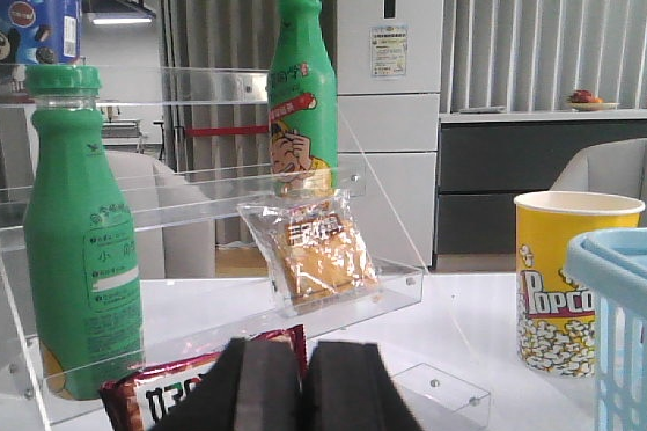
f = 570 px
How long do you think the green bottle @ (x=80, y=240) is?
199 millimeters
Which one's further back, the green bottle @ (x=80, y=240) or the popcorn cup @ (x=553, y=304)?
the popcorn cup
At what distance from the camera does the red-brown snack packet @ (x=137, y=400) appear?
332 millimeters
